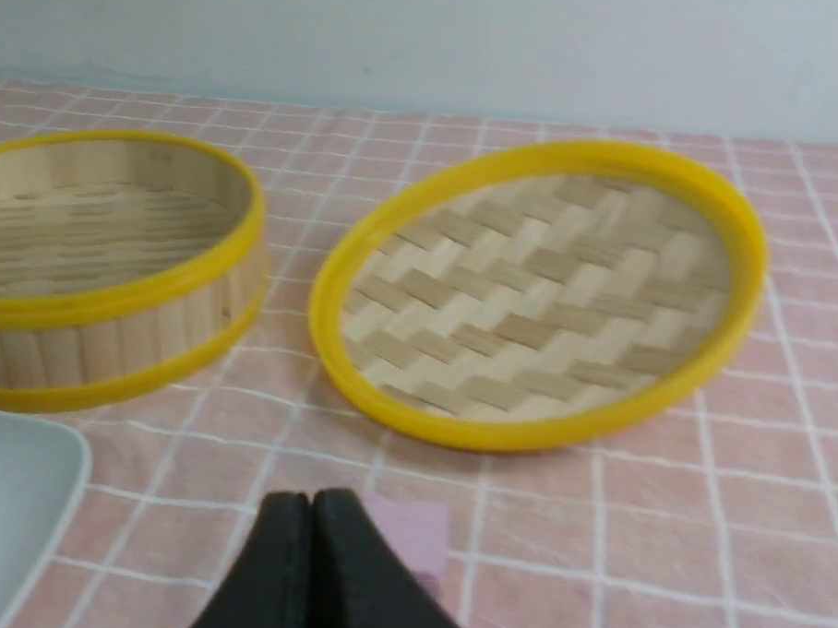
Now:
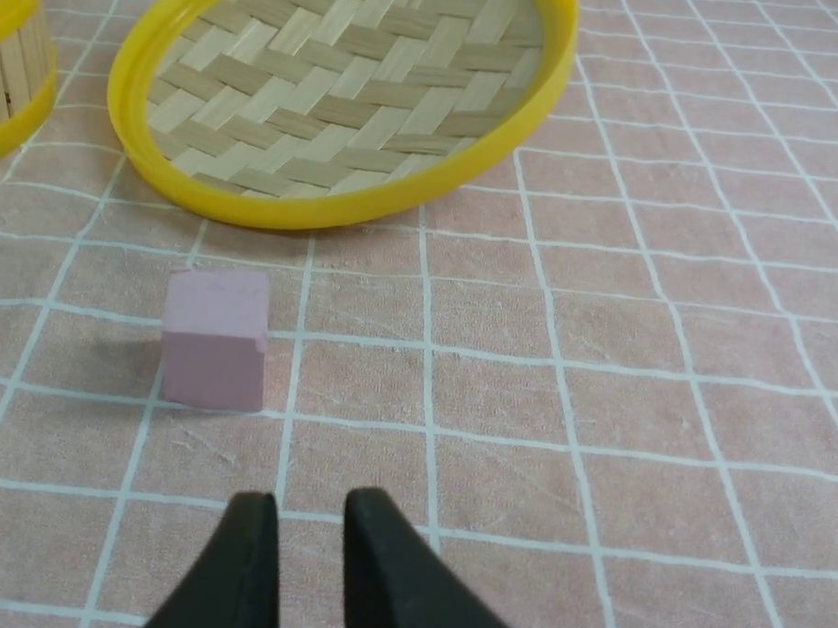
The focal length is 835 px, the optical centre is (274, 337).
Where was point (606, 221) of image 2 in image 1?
[788, 451]
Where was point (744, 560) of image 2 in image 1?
out of view
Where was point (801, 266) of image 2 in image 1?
out of view
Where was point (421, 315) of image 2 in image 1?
[594, 547]
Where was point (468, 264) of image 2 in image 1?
[644, 493]
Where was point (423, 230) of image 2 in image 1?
[599, 451]
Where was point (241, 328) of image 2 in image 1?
[418, 562]
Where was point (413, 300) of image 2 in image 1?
[586, 529]
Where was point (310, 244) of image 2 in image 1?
[487, 461]
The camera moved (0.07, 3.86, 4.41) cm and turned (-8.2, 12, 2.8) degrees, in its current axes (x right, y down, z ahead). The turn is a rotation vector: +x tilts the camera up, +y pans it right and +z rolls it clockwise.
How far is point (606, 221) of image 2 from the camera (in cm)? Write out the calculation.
In image 1: (788, 451)
Lens distortion: small
Without the rotation = (788, 451) rotated by (8.2, -12, -2.8) degrees = (571, 307)
Shift in y = 307 - 221 = 86 px
Pixels from centre = 307 - 337 = -30 px
Depth = (focal length * move down - pixels from centre * move ahead) / shift = (835 * 3.86 - (-30) * 4.41) / 86 = (3223.1 - (-132.3)) / 86 = 3355.4 / 86 = 39.0 cm
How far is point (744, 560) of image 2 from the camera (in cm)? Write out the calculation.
In image 1: out of view, so can't triangulate
Depth: about 25.2 cm
